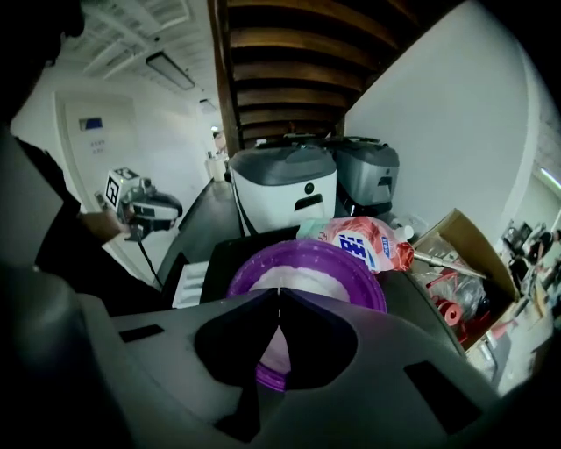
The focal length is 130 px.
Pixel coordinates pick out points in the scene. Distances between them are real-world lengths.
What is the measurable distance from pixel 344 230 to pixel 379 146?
88.2cm

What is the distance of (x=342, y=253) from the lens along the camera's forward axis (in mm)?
166

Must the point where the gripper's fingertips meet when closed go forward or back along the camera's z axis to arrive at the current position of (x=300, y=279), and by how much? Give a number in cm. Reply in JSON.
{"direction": "forward", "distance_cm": 9.0}

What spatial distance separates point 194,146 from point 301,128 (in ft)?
9.744

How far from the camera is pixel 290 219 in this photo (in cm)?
61.4

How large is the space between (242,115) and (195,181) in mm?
2431

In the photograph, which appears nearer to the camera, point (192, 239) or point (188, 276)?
point (188, 276)

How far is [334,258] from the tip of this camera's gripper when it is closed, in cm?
11.0

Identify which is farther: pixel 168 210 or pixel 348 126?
pixel 348 126

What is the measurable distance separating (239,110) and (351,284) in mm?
1592

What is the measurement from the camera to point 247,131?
141.3cm

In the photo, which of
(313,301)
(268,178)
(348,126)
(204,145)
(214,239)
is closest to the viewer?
(313,301)

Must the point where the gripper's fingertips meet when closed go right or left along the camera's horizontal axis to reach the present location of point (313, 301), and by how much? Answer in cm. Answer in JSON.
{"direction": "right", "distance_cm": 3.0}

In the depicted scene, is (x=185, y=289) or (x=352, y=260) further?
(x=185, y=289)

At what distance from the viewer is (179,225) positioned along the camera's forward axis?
2.027m

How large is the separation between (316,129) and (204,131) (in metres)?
3.743

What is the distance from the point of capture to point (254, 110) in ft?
3.757

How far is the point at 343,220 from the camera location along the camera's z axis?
0.859ft

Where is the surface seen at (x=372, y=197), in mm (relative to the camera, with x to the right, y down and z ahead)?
(695, -190, 844)

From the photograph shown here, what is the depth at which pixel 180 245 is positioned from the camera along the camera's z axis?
1.688m

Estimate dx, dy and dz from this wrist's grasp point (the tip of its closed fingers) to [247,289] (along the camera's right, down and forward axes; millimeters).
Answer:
(-34, 35, 56)

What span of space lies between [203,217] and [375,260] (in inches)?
103.54

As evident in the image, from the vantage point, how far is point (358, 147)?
0.730m

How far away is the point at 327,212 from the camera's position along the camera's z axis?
70.9 cm

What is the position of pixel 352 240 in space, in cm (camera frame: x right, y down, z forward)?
(15.4, 3.6, 25.2)

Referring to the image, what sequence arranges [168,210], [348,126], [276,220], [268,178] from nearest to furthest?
[168,210] → [268,178] → [276,220] → [348,126]

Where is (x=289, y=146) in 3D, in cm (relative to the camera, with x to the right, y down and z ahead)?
(4.8, -33.0, 52.2)
